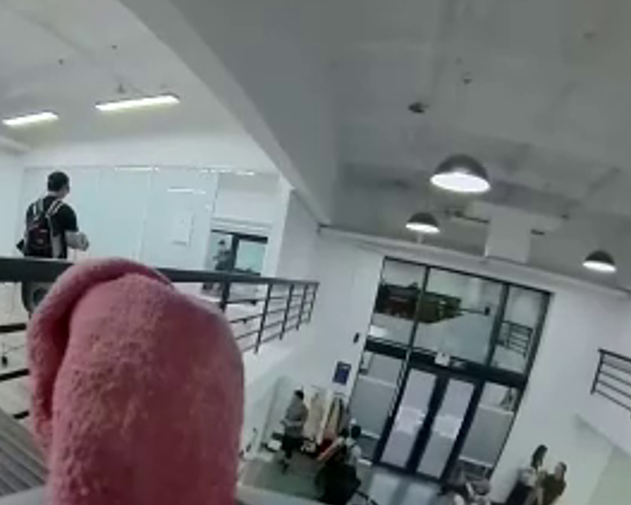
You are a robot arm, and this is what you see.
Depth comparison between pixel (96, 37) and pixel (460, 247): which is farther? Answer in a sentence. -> Pixel (460, 247) is the more distant one.
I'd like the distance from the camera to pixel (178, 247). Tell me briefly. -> 15.3ft, roughly.
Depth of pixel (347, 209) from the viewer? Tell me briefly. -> Maybe 24.0ft.
